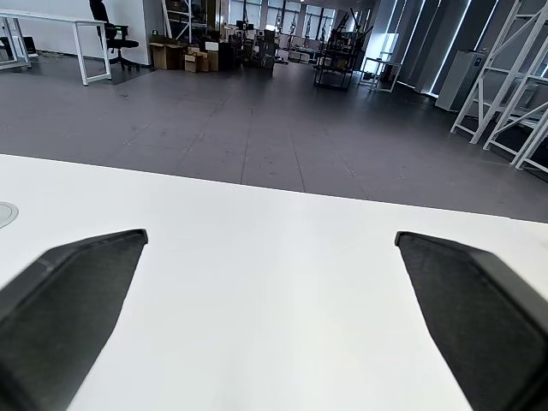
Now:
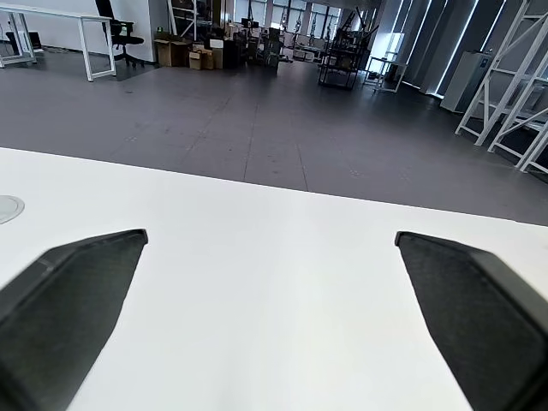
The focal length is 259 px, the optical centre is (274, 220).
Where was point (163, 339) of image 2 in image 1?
[163, 344]
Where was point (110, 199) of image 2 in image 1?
[107, 204]
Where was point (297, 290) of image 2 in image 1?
[297, 292]
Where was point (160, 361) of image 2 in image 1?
[160, 367]
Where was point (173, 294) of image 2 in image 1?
[172, 299]
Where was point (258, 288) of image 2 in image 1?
[258, 290]
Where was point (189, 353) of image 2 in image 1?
[190, 357]
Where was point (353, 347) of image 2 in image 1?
[354, 348]
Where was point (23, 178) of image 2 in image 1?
[19, 184]
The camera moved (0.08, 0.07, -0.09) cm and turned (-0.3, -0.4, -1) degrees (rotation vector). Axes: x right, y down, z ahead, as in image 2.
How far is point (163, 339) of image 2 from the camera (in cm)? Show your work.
Same point in image 1: (163, 344)
Lens distortion: small
Without the rotation = (163, 344) rotated by (0.3, 0.4, 1) degrees = (163, 340)
Parallax in y = 340 - 339 = 1 px, too small to triangulate
Depth by eye ≈ 20.4 cm
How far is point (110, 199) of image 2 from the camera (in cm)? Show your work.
Same point in image 1: (107, 204)
Lens distortion: small
Without the rotation = (107, 204) rotated by (0.3, 0.4, 1) degrees = (110, 200)
Parallax in y = 200 - 199 = 1 px, too small to triangulate
Depth by eye ≈ 33.0 cm
